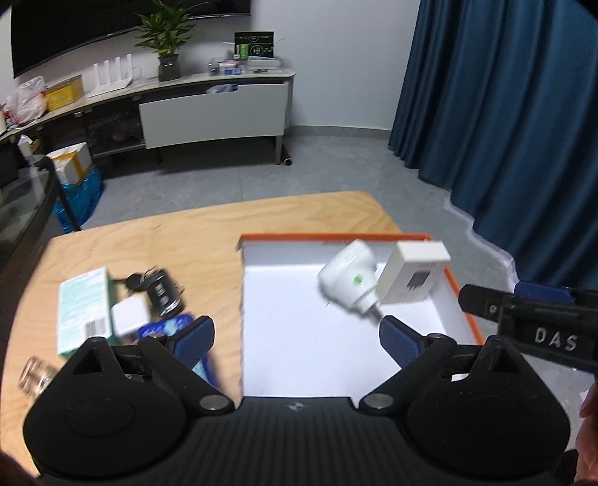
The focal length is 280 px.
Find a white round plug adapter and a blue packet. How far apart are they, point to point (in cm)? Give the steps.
White round plug adapter: at (349, 279), depth ≈ 27.1 cm
Blue packet: at (168, 325), depth ≈ 22.8 cm
Difference in the image plane ≈ 17.2 cm
Depth difference = 27.1 - 22.8 = 4.3 cm
Total distance = sqrt(difference in the image plane^2 + depth difference^2) = sqrt(17.2^2 + 4.3^2) = 17.7 cm
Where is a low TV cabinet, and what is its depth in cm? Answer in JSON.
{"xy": [186, 108], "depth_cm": 93.0}
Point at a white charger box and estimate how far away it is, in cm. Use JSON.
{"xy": [413, 274], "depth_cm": 26.5}
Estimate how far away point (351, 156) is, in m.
1.467
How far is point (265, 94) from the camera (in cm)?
97.6
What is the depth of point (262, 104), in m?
1.006
